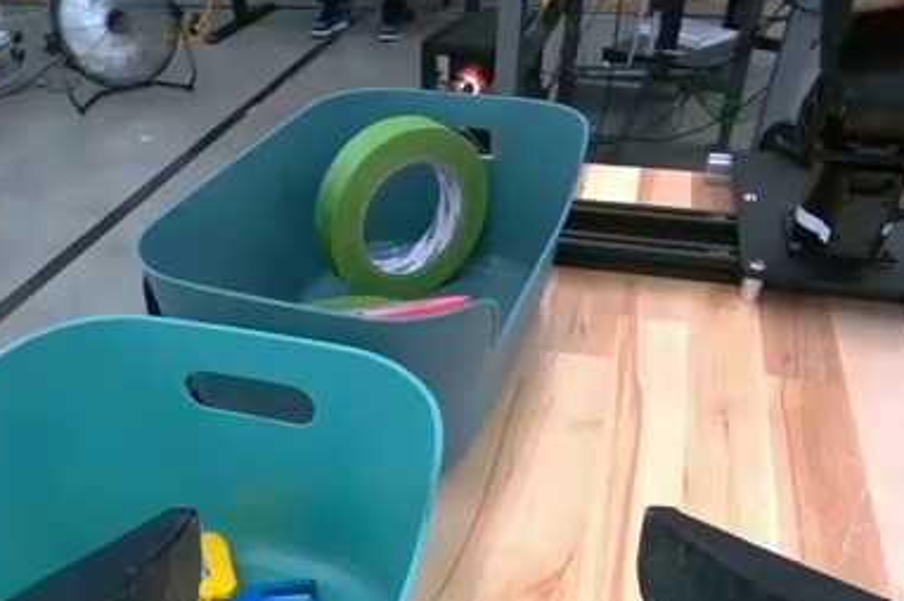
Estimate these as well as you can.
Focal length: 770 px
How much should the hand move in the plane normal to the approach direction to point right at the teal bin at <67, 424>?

left by 13.8 centimeters, then down by 6.7 centimeters

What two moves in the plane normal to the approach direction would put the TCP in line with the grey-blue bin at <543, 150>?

right by 10.9 centimeters, then up by 4.3 centimeters

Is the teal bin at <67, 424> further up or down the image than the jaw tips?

up

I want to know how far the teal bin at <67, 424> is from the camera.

approximately 33.7 centimeters

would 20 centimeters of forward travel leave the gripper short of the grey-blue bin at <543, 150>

yes

